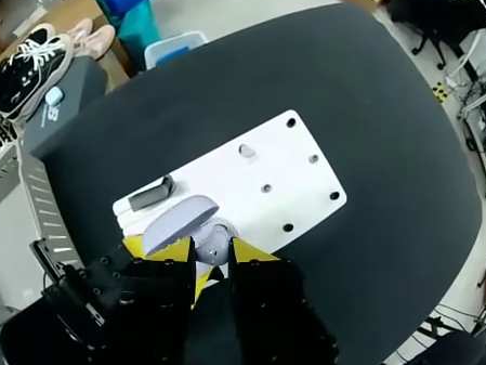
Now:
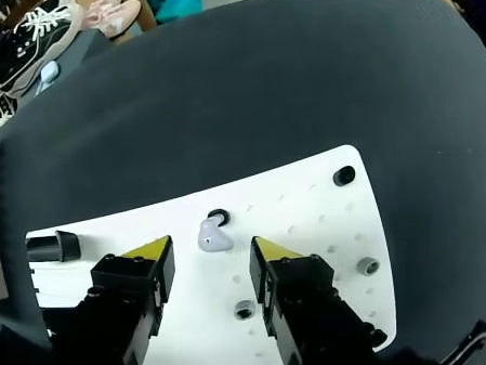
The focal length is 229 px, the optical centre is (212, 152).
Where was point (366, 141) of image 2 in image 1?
[299, 106]
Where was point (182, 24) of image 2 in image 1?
[189, 56]
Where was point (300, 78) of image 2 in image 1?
[262, 82]
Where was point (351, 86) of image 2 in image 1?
[288, 81]
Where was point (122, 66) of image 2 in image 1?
[158, 85]
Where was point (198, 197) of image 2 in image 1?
[229, 144]
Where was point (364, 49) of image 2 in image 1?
[293, 59]
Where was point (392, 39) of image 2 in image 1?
[310, 49]
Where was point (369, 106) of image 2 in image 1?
[298, 90]
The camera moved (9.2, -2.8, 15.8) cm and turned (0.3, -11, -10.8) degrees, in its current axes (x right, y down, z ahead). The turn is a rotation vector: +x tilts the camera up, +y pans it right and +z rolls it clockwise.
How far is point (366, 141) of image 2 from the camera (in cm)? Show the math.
In image 1: (299, 106)
Lens distortion: too large to triangulate
Depth by eye ≈ 13.7 cm
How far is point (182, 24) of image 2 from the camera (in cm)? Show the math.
In image 1: (189, 56)
Lens distortion: too large to triangulate
Depth by eye ≈ 20.6 cm
